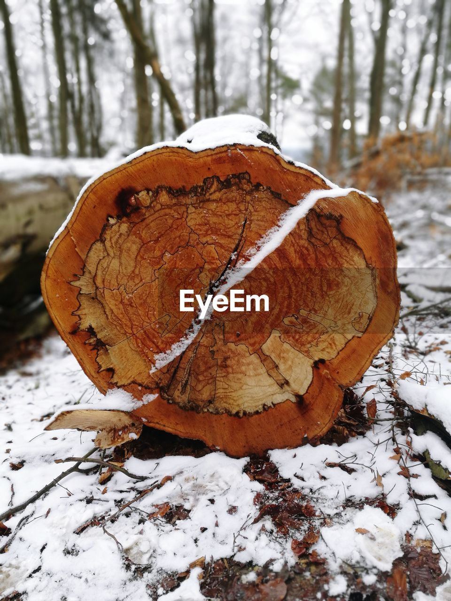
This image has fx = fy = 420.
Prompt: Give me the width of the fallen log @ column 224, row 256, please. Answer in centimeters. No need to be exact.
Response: 55

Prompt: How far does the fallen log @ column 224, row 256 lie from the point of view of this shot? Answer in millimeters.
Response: 653

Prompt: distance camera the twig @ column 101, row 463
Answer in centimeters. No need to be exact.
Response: 67

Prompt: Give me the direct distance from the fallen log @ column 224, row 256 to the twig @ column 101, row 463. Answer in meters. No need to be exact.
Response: 0.38

